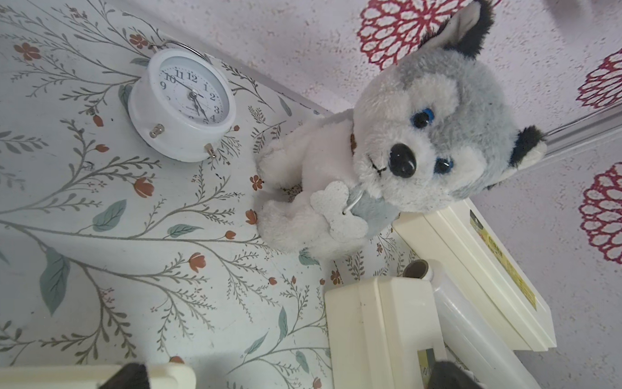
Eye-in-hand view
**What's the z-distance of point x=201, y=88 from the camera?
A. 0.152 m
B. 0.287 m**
B

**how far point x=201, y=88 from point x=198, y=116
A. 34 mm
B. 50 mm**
A

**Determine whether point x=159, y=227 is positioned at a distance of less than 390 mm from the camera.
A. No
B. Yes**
B

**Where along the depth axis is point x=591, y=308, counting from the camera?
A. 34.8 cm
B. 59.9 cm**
B

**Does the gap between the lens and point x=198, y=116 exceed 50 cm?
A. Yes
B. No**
B

